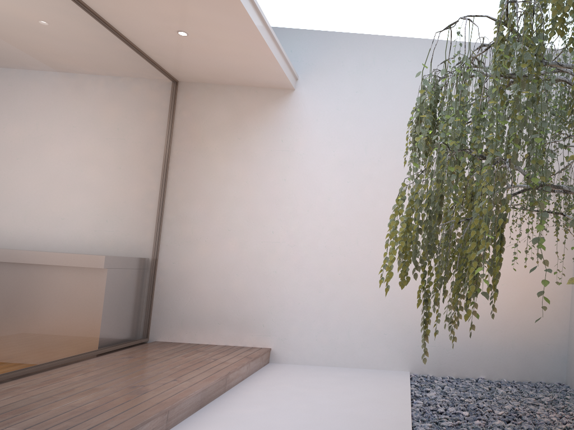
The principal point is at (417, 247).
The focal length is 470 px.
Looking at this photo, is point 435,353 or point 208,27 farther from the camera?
point 435,353

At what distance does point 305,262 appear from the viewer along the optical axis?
175 inches

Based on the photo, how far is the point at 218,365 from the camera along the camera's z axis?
11.6 ft

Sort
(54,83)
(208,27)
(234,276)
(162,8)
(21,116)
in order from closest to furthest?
(21,116)
(54,83)
(162,8)
(208,27)
(234,276)

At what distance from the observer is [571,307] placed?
176 inches

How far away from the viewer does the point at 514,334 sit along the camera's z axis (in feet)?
14.6

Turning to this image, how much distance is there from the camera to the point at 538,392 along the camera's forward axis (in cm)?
408

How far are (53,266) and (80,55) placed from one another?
144 centimetres

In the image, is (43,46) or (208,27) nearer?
(43,46)

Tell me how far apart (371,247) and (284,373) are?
1.35 metres

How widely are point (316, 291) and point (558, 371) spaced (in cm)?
241

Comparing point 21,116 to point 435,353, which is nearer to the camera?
point 21,116

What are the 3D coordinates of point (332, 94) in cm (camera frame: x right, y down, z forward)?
(-86, -147, 453)

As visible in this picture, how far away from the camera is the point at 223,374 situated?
3264mm

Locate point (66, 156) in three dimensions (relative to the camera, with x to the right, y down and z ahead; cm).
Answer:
(-237, -61, 316)

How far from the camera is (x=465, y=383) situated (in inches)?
165

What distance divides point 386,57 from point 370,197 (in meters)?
1.37

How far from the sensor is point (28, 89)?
9.19ft

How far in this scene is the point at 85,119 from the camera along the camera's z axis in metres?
3.30

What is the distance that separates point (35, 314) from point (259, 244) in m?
1.77

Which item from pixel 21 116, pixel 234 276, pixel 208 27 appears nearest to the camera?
pixel 21 116

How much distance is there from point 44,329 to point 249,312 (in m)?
1.58

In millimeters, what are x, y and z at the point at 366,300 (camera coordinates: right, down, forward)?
(-493, 510, 4440)
